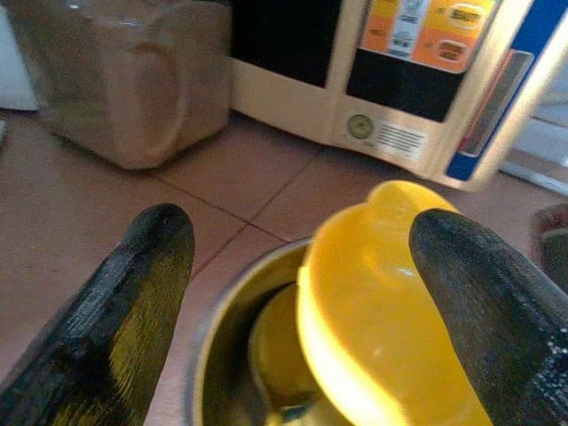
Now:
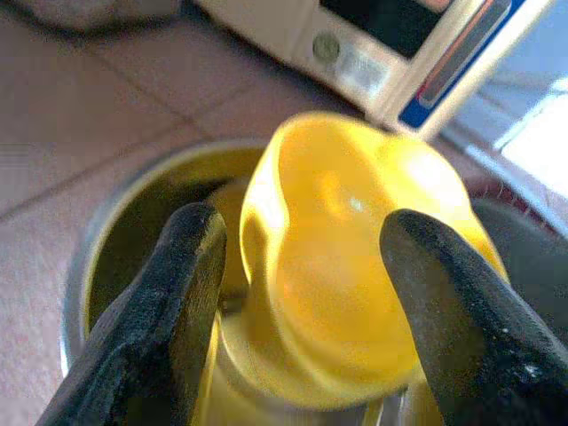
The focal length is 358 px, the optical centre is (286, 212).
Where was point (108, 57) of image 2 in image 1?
[179, 181]
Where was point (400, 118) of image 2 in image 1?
[447, 173]
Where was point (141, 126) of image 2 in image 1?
[212, 238]
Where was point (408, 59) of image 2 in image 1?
[440, 120]
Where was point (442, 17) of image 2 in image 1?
[465, 76]
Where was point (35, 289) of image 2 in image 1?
hidden
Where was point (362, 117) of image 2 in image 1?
[410, 178]
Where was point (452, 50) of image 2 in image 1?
[482, 104]
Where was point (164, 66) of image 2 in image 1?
[223, 176]
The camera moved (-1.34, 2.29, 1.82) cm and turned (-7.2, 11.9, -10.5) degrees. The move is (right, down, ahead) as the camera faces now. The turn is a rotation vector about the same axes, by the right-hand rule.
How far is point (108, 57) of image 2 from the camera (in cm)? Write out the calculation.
Match in image 1: (179, 181)
Lens distortion: small
Corrected for the turn = (179, 181) rotated by (7.2, -11.9, 10.5) degrees = (101, 101)
Shift in y = 101 - 57 = 44 px
Pixels from centre = 101 - 212 = -111 px
Depth = (focal length × move down - pixels from centre × move ahead) / shift = (358 × 2.29 - (-111) × 1.82) / 44 = (819.82 - (-202.02)) / 44 = 1021.84 / 44 = 23.2 cm
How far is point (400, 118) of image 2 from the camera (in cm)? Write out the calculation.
Match in image 1: (447, 173)
Lens distortion: small
Corrected for the turn = (447, 173) rotated by (7.2, -11.9, 10.5) degrees = (374, 153)
Shift in y = 153 - 118 = 35 px
Pixels from centre = 153 - 212 = -59 px
Depth = (focal length × move down - pixels from centre × move ahead) / shift = (358 × 2.29 - (-59) × 1.82) / 35 = (819.82 - (-107.38)) / 35 = 927.2 / 35 = 26.5 cm
